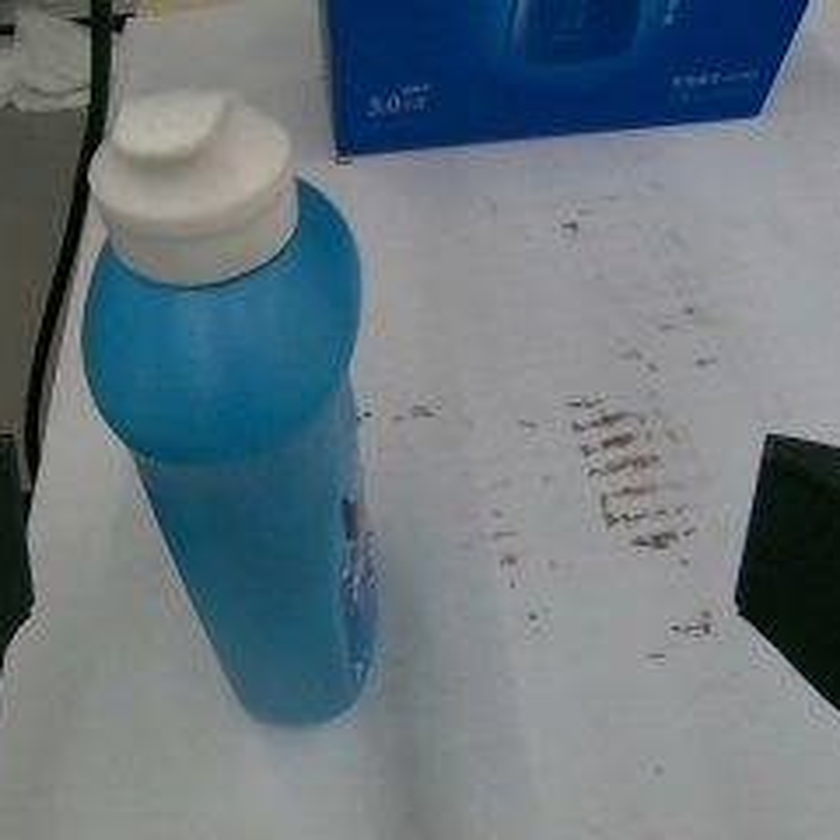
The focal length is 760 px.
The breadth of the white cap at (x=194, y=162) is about 30 mm.
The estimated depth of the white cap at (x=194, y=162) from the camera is 109 mm.
